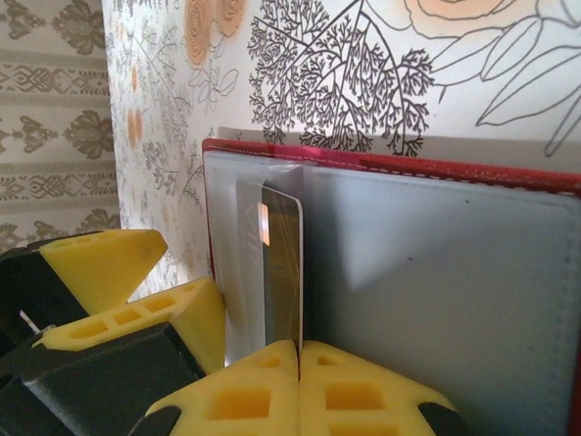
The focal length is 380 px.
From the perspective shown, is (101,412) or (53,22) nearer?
(101,412)

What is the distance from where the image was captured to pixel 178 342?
0.390ft

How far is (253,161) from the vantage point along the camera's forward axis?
4.70 inches

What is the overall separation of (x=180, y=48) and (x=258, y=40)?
0.311 ft

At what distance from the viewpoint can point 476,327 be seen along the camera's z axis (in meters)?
0.064

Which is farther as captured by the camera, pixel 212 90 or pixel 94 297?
pixel 94 297

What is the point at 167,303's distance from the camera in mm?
134

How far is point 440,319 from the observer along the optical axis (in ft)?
0.231

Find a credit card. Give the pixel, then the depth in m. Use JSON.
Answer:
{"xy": [283, 264], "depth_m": 0.105}

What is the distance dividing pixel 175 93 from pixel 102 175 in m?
0.397

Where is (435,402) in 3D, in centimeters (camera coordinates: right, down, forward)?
(2.4, 3.1, 6.4)

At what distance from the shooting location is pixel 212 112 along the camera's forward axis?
0.174m

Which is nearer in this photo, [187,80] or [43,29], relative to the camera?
[187,80]

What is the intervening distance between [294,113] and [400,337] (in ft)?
0.230

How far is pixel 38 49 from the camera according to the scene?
49.0 cm

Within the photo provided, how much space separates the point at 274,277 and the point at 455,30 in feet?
0.247

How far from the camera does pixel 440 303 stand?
0.229ft

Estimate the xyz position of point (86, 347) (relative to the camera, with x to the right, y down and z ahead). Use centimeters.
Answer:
(-5.8, 3.7, 10.9)
